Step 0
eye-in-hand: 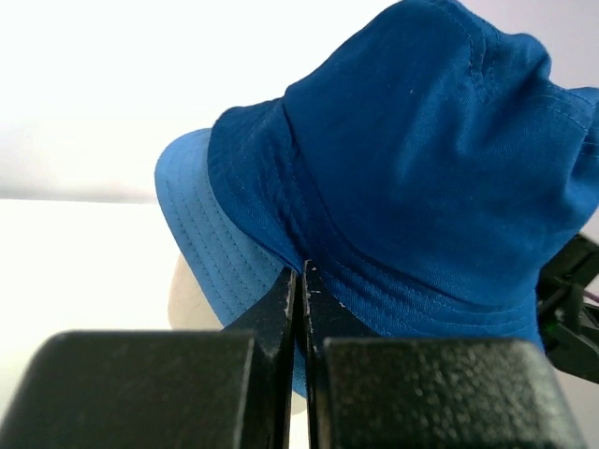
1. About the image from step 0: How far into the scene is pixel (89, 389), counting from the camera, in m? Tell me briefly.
0.031 metres from the camera.
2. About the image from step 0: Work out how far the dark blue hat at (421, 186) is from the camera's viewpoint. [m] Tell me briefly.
That's 0.150 metres.
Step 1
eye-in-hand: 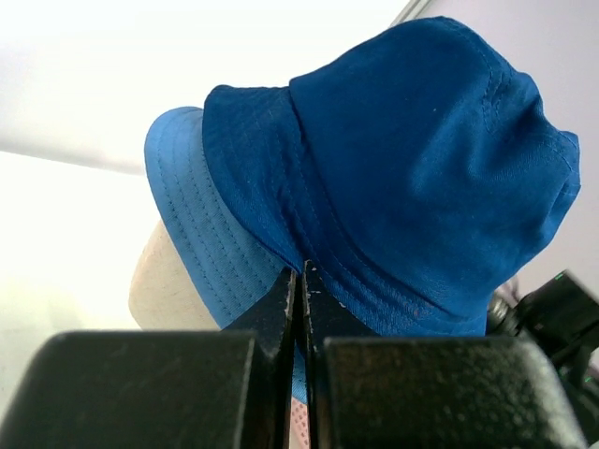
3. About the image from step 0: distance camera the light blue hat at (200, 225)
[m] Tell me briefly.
Roughly 0.153 metres.
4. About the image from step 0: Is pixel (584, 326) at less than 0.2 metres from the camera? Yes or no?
No.
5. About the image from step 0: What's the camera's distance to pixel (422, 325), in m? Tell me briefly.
0.151 metres, roughly.
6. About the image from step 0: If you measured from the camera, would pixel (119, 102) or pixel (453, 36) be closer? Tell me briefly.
Pretty sure it's pixel (453, 36).
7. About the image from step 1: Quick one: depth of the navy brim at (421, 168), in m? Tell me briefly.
0.150 metres.
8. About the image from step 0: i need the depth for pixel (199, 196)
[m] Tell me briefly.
I'd estimate 0.157 metres.
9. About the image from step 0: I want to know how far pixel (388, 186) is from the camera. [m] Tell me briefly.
The depth is 0.149 metres.
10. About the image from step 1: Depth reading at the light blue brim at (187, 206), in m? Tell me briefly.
Its depth is about 0.154 metres.
